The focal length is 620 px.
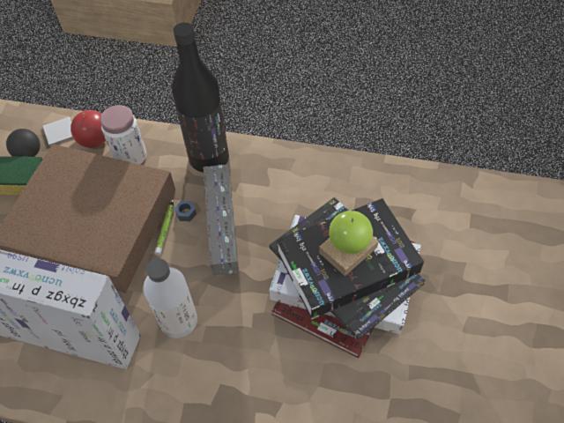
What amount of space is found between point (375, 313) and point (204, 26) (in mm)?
2137

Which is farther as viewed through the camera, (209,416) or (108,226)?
(108,226)

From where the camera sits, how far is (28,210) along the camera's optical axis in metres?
1.04

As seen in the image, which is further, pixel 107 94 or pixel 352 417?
pixel 107 94

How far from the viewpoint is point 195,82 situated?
3.193 feet

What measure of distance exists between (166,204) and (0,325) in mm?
331

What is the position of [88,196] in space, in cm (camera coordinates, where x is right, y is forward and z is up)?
(-32.8, 105.6, 2.6)

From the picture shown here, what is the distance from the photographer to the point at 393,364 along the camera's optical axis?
37.01 inches

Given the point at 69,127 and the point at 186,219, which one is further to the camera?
the point at 69,127

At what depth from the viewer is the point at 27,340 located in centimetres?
96.1

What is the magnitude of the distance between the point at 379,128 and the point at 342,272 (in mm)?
1584

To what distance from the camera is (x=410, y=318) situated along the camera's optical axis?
38.57 inches

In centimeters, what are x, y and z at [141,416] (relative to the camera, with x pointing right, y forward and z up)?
(-20.4, 90.7, -29.8)

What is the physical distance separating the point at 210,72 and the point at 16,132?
402mm

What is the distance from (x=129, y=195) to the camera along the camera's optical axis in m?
1.05

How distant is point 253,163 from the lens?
115.6cm

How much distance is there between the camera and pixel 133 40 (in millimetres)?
2713
